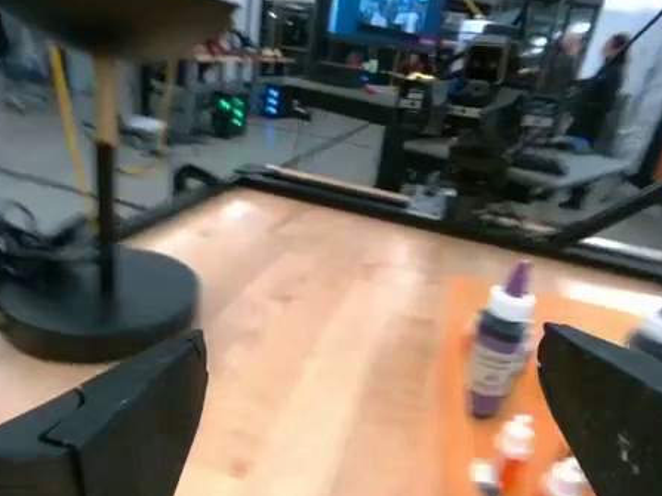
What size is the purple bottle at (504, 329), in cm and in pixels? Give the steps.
True size ≈ 11.6 cm
Edges: (482, 416), (522, 263)
Size in the image = sqrt((522 - 482)^2 + (416 - 263)^2) = 158 px
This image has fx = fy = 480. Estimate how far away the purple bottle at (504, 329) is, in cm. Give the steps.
Distance from the camera = focal length * true size / size in the image = 480 * 11.6 / 158 = 35.2 cm
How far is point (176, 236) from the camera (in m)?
0.58
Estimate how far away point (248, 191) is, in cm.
79.1
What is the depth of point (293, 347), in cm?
40.4
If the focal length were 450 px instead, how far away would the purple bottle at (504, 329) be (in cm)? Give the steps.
Distance from the camera = focal length * true size / size in the image = 450 * 11.6 / 158 = 33.0 cm
